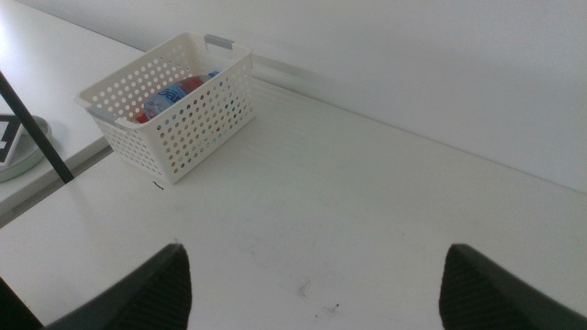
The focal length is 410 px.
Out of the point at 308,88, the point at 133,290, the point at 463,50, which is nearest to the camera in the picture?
the point at 133,290

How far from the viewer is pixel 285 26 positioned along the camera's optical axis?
80.4cm

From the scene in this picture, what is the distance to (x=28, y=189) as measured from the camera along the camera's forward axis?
2.375 feet

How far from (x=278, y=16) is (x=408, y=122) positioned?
0.32 meters

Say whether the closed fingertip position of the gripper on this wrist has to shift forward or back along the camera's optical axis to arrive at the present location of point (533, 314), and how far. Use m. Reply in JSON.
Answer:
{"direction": "back", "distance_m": 0.039}

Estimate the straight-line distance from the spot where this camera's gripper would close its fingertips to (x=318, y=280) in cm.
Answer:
45.3

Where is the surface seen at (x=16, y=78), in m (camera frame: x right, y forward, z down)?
(-0.659, 0.988, -0.204)

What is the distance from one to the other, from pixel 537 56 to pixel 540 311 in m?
0.56

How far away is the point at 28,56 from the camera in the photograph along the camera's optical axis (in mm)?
1060

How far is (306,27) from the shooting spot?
773 mm

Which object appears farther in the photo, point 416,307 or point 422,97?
point 422,97

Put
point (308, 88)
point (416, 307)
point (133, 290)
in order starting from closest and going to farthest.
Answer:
1. point (133, 290)
2. point (416, 307)
3. point (308, 88)

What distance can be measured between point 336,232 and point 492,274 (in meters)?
0.52

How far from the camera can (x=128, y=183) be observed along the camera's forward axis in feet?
2.34

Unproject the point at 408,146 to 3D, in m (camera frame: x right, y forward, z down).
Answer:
(0.200, 0.724, -0.031)

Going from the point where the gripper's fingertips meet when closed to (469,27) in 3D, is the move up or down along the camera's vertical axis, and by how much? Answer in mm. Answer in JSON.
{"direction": "up", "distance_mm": 222}

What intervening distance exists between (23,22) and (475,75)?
1.25 metres

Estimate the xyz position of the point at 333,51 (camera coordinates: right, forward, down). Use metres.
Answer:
(0.073, 0.769, -0.208)

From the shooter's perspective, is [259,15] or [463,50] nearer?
[463,50]

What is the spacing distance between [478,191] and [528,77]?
0.590 ft

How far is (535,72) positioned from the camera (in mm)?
562

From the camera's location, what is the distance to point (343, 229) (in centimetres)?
61.0

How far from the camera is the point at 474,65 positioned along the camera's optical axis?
2.004ft

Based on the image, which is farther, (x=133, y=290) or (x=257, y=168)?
(x=257, y=168)

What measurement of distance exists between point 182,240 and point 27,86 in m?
0.63

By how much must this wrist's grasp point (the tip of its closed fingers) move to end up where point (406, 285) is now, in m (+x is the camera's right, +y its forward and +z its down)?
(0.140, 0.420, 0.126)

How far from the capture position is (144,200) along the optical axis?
2.240ft
